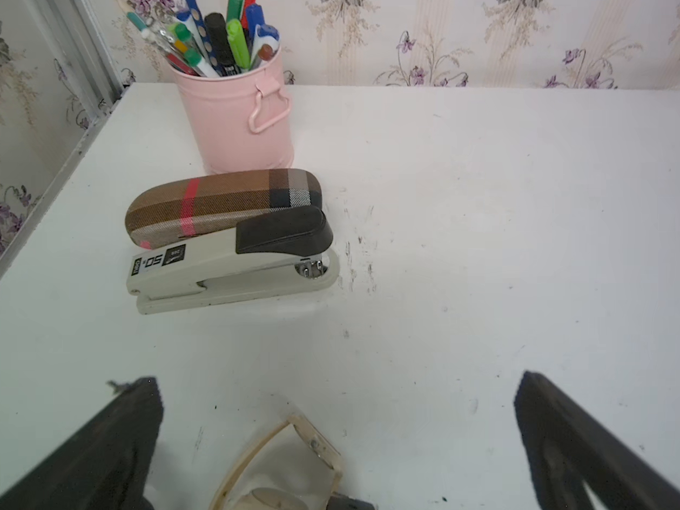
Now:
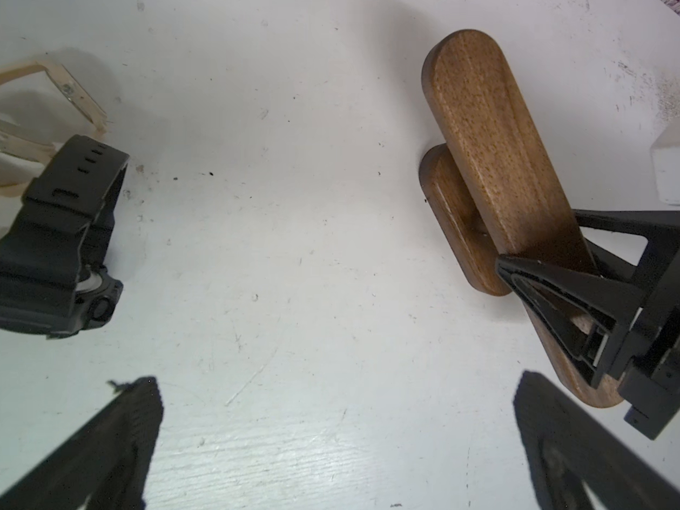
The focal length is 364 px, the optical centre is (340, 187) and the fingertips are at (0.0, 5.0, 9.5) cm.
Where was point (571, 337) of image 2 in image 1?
out of view
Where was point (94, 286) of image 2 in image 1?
out of view
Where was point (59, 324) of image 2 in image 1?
out of view
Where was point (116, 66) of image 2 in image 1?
[337, 397]
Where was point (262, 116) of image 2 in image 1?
[474, 408]
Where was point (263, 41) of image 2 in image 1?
[448, 327]
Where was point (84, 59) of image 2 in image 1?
[314, 399]
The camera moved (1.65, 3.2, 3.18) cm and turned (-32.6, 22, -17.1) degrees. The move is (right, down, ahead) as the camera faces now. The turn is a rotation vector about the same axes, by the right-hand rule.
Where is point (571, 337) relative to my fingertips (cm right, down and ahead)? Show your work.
Same point in image 1: out of view, so can't triangulate
Depth by eye ≈ 21.2 cm
Right of the camera ≈ 13.5 cm
Down from the camera ≈ 8.2 cm
Offset = (right, down, depth) - fingertips = (13.5, 8.2, 21.2) - (0.0, 5.0, 9.5) = (13.5, 3.2, 11.7) cm
Between the fingers? no
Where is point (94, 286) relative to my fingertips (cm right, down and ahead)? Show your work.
Same point in image 1: out of view, so can't triangulate
Depth by eye ≈ 16.4 cm
Right of the camera ≈ -11.1 cm
Down from the camera ≈ 4.2 cm
Offset = (right, down, depth) - fingertips = (-11.1, 4.2, 16.4) - (0.0, 5.0, 9.5) = (-11.1, -0.8, 6.9) cm
Between the fingers? no
